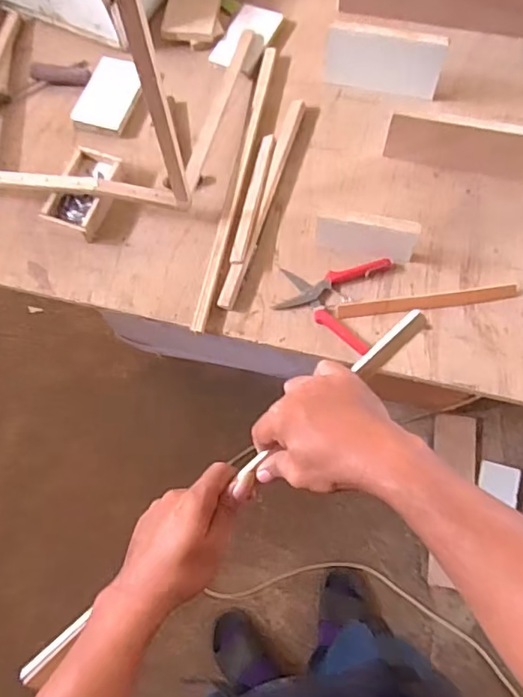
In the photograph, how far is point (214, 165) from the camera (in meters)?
0.871

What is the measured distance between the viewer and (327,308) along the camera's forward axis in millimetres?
797

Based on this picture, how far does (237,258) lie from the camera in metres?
0.809

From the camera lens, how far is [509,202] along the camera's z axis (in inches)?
33.26

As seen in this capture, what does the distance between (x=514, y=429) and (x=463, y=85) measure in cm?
89.4

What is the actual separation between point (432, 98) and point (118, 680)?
911 mm

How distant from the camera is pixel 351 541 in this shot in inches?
53.79

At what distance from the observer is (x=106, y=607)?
42.6 cm

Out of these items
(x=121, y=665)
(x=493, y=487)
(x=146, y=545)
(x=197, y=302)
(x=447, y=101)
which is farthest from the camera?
(x=493, y=487)

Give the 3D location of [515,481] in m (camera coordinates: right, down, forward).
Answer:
(0.621, 0.325, 1.359)

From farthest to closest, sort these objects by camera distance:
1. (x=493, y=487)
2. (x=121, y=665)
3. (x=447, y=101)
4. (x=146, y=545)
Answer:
(x=493, y=487) → (x=447, y=101) → (x=146, y=545) → (x=121, y=665)

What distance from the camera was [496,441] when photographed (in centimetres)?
144.7

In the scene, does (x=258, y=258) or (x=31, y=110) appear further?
(x=31, y=110)

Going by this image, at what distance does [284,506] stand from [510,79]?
1041 millimetres

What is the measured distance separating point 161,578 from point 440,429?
1141 mm

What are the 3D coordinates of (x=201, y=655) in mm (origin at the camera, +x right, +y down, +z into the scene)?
(-146, 740, 1334)

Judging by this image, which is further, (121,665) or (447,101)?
(447,101)

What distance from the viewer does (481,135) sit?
80.7cm

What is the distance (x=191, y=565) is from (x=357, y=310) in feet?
1.512

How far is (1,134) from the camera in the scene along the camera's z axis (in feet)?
2.950

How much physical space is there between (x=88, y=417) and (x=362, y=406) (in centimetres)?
121.4

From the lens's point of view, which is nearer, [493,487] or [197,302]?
[197,302]

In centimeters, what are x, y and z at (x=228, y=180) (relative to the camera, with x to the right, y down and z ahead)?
(-5.2, -26.8, 86.6)
